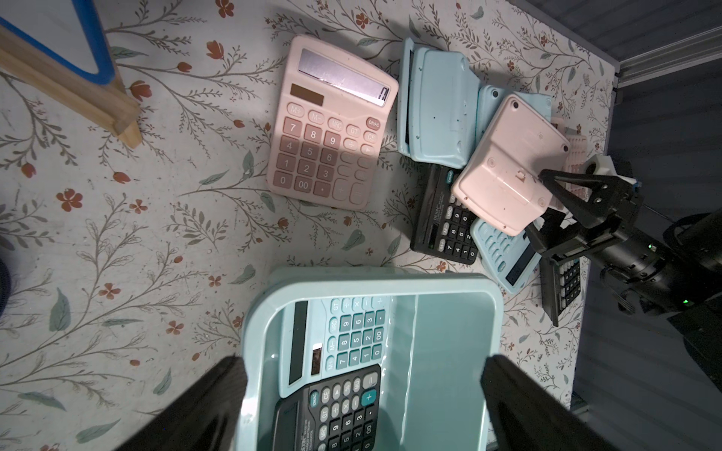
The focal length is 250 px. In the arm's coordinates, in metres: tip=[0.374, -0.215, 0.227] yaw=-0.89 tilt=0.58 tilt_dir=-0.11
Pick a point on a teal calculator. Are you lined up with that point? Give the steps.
Teal calculator: at (334, 332)
Going straight down, the gripper lands at: (281, 261)
Offset right in the picture ~ 0.050 m
Offset up in the picture ~ -0.073 m
Picture right, in the arm's axes = (cos(yaw), sin(yaw)) = (cos(-0.89), sin(-0.89)) = (0.629, -0.777)
Picture up, in the arm's axes = (-sin(yaw), cos(yaw)) = (0.777, 0.629)
Move = offset right * picture right + offset up * picture up = 0.050 * (0.629, -0.777) + (-0.073) * (0.777, 0.629) = (-0.025, -0.085) m
New position = tip + move = (0.374, -0.215) + (-0.025, -0.085) = (0.349, -0.300) m
Distance to move = sqrt((-0.025)**2 + (-0.085)**2) = 0.089 m
Lined up (within 0.02 m)? 0.089 >= 0.02, so no
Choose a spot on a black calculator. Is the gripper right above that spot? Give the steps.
Black calculator: at (324, 418)
Going straight down, the gripper lands at: (281, 261)
Offset right in the picture ~ 0.038 m
Offset up in the picture ~ -0.166 m
Picture right, in the arm's axes = (cos(yaw), sin(yaw)) = (cos(-0.89), sin(-0.89)) = (0.629, -0.777)
Picture up, in the arm's axes = (-sin(yaw), cos(yaw)) = (0.777, 0.629)
Move = offset right * picture right + offset up * picture up = 0.038 * (0.629, -0.777) + (-0.166) * (0.777, 0.629) = (-0.105, -0.134) m
New position = tip + move = (0.374, -0.215) + (-0.105, -0.134) = (0.269, -0.349) m
Distance to move = sqrt((-0.105)**2 + (-0.134)**2) = 0.170 m
Lined up (within 0.02 m)? 0.170 >= 0.02, so no
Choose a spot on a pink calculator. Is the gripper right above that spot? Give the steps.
Pink calculator: at (337, 93)
Going straight down, the gripper lands at: (281, 261)
Offset right in the picture ~ 0.056 m
Offset up in the picture ~ 0.169 m
Picture right, in the arm's axes = (cos(yaw), sin(yaw)) = (cos(-0.89), sin(-0.89)) = (0.629, -0.777)
Picture up, in the arm's axes = (-sin(yaw), cos(yaw)) = (0.777, 0.629)
Move = offset right * picture right + offset up * picture up = 0.056 * (0.629, -0.777) + 0.169 * (0.777, 0.629) = (0.167, 0.063) m
New position = tip + move = (0.374, -0.215) + (0.167, 0.063) = (0.541, -0.152) m
Distance to move = sqrt(0.167**2 + 0.063**2) = 0.178 m
Lined up (within 0.02 m)? 0.178 >= 0.02, so no
